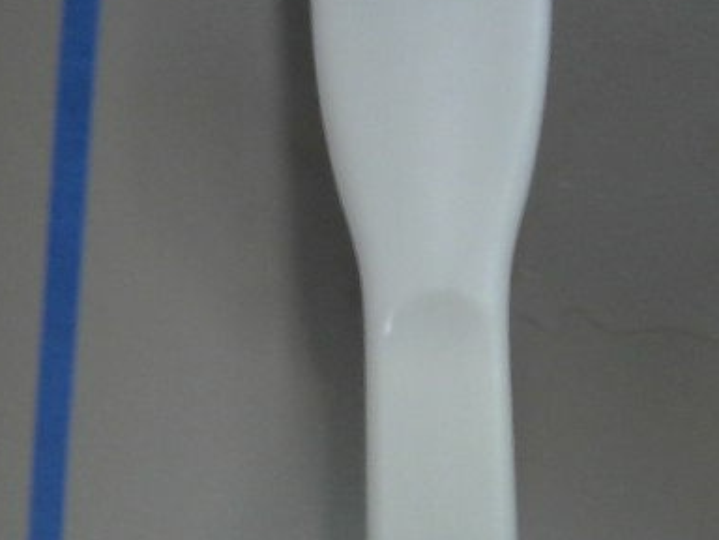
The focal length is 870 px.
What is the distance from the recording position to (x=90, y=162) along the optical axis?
0.756ft

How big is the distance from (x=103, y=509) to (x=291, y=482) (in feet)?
0.17

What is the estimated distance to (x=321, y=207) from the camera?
0.23m

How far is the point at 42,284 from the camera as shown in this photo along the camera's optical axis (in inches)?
9.26

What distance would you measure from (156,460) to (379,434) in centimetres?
12.1

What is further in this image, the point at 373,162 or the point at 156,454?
the point at 156,454

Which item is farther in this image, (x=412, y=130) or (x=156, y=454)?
(x=156, y=454)

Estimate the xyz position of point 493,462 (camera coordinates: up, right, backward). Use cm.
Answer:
(-3.0, 2.1, -13.6)

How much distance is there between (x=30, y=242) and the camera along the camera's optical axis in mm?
234

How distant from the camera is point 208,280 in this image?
232mm

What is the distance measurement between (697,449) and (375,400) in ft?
0.41

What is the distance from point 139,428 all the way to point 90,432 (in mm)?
14

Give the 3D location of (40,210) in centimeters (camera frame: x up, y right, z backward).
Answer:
(1.6, -8.6, -23.3)

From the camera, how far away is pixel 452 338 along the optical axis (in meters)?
0.14

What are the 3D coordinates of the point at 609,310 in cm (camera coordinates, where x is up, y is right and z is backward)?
(-1.0, 6.5, -22.3)

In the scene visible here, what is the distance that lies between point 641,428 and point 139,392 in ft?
0.44

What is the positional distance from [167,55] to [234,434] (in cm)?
10.2

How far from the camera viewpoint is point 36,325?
0.24 metres

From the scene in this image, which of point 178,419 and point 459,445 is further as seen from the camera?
point 178,419

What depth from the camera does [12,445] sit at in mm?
241

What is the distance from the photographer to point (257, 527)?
239 millimetres
